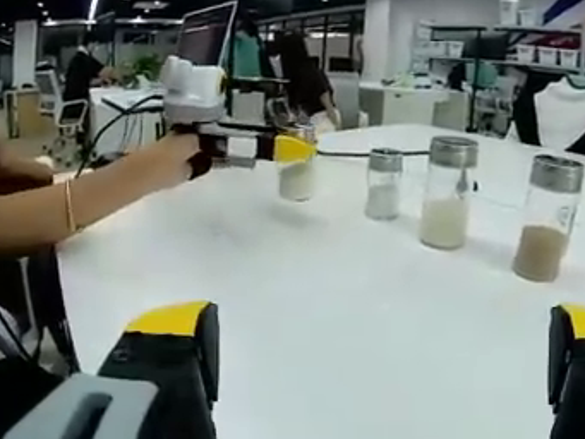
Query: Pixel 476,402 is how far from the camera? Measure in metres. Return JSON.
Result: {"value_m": 0.190}
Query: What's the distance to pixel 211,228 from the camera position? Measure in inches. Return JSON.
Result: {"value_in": 17.8}
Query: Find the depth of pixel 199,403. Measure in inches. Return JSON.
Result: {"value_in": 3.1}
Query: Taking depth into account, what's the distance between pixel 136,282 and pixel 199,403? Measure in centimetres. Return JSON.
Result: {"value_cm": 28.6}
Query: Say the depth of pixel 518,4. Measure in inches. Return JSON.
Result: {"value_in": 144.6}
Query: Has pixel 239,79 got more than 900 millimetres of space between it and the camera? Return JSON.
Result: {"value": true}
